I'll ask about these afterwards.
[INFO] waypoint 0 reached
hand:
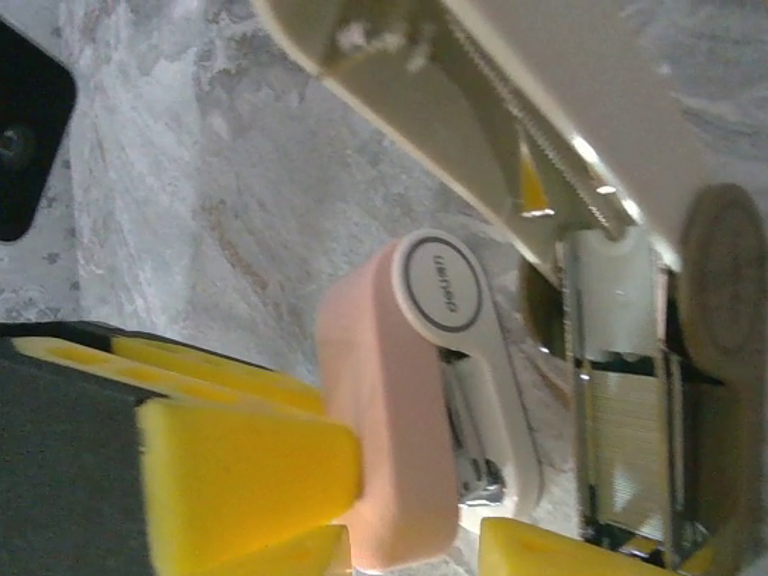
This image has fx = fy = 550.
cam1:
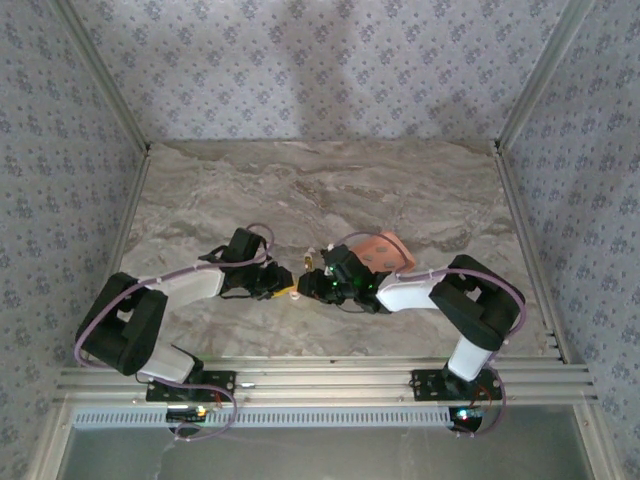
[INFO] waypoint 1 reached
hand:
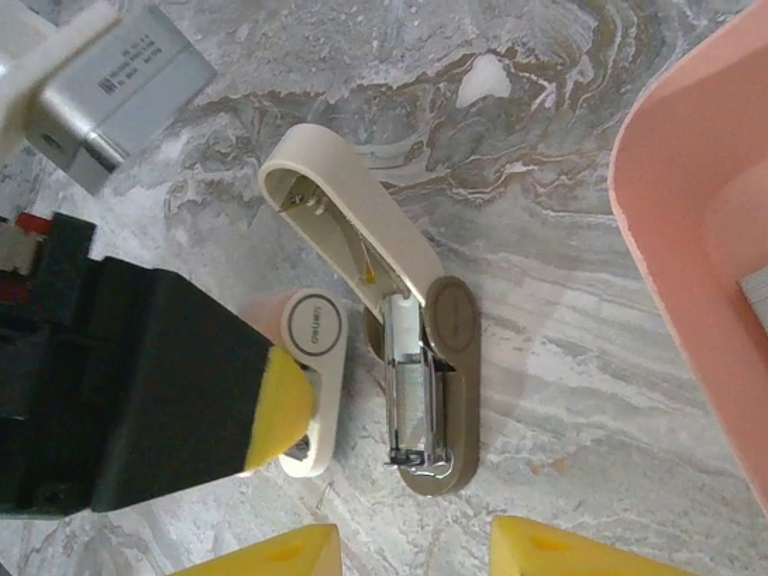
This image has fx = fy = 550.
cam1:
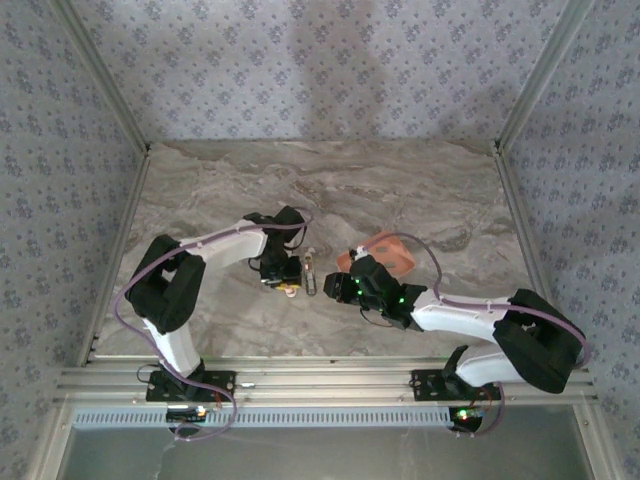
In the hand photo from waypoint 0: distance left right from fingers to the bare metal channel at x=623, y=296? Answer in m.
0.029 metres right

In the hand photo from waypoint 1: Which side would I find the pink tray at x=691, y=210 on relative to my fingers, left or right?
right

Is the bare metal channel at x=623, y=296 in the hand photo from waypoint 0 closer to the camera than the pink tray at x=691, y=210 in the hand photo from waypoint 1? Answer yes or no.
yes

